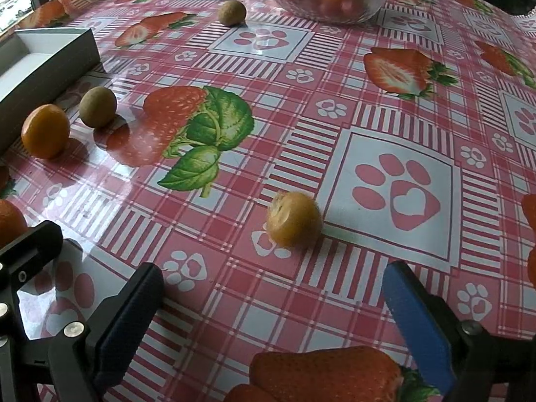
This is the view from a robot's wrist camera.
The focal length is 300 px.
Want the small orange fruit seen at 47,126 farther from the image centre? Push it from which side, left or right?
Right.
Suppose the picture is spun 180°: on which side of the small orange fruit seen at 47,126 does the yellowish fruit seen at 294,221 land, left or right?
Left.
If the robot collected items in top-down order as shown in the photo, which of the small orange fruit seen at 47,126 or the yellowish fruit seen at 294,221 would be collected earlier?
The small orange fruit.
